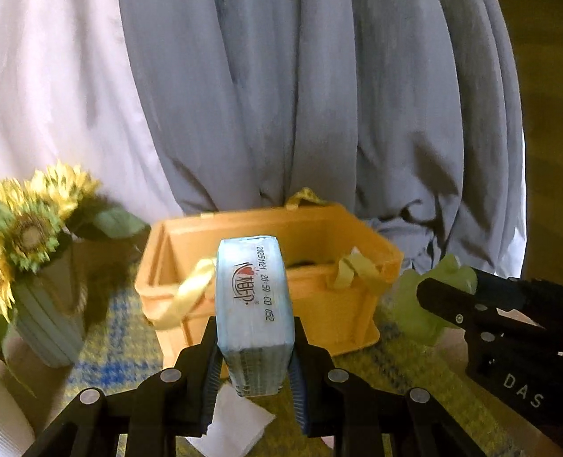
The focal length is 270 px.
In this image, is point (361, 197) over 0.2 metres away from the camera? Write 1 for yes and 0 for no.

1

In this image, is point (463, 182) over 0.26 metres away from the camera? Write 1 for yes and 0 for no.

1

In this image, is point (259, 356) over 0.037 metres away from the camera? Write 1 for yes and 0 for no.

1

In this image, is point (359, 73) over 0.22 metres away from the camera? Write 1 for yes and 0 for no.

1

